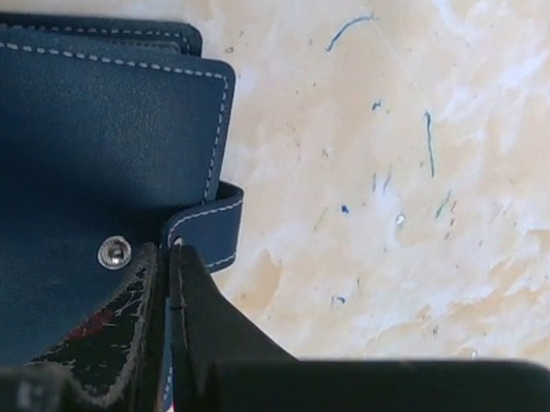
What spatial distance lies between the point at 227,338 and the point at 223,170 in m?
0.09

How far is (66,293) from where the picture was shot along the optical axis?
0.492 feet

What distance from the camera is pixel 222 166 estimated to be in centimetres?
17.5

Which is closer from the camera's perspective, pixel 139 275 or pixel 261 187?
pixel 139 275

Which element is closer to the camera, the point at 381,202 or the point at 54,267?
the point at 54,267

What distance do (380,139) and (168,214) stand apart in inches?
3.18

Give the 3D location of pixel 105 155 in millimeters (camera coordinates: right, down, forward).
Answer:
(-42, -12, 143)

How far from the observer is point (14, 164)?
0.13 m

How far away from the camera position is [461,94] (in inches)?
8.45

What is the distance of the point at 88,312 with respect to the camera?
0.508 ft

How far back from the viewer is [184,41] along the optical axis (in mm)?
154

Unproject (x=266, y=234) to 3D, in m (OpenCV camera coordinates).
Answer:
(-0.003, 0.009, 0.191)

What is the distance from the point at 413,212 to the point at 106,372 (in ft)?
0.54

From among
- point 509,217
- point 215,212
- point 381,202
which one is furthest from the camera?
point 509,217

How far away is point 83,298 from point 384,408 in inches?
5.20

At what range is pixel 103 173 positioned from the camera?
144 millimetres

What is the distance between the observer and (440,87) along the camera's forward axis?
0.21 metres

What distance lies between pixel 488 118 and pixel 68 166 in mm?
155

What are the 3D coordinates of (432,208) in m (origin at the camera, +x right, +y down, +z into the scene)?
(0.056, 0.000, 0.226)

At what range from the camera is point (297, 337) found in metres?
0.21

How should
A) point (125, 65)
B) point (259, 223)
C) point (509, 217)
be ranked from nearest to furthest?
point (125, 65), point (259, 223), point (509, 217)

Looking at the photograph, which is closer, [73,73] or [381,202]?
[73,73]

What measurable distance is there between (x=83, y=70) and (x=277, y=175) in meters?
0.07
